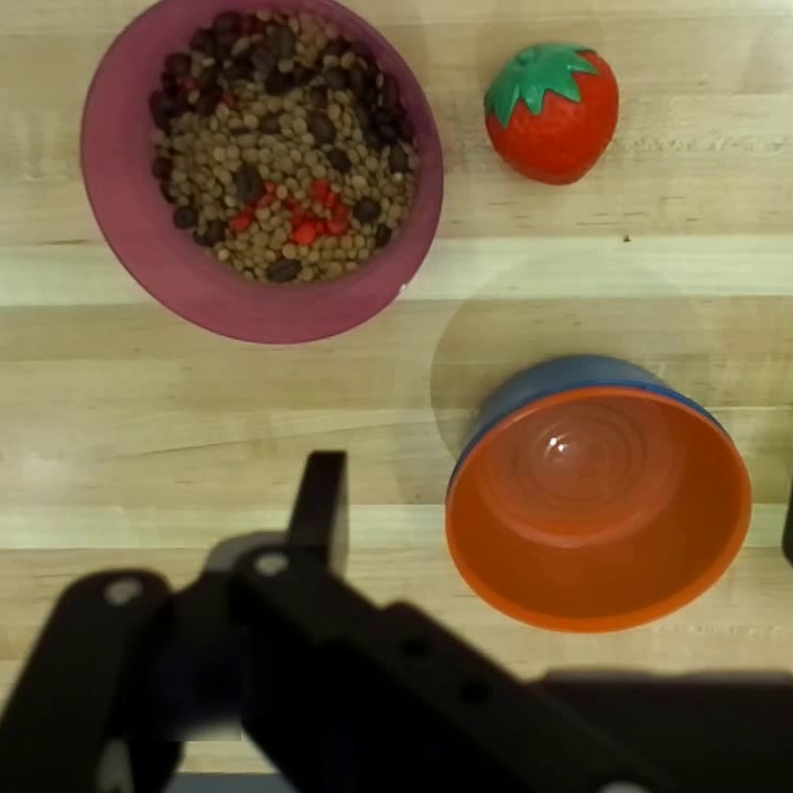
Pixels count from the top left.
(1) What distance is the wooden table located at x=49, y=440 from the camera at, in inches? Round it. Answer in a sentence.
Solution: The wooden table located at x=49, y=440 lies at roughly 15 in from the camera.
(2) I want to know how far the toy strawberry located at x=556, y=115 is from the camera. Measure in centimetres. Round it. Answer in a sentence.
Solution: The z-distance from the camera to the toy strawberry located at x=556, y=115 is 26 cm.
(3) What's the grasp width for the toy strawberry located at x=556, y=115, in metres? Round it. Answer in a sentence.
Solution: The real-world width of the toy strawberry located at x=556, y=115 is close to 0.04 m.
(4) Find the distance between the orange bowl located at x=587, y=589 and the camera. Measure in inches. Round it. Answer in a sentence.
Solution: Relative to the camera, the orange bowl located at x=587, y=589 sits at a depth of 14 in.
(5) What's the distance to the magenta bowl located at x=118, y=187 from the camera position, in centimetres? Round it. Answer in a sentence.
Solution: Along the camera's viewing axis, the magenta bowl located at x=118, y=187 is 28 cm out.
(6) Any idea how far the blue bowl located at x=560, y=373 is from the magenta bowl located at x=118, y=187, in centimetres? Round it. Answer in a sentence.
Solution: The Euclidean distance from the blue bowl located at x=560, y=373 to the magenta bowl located at x=118, y=187 measures 18 cm.
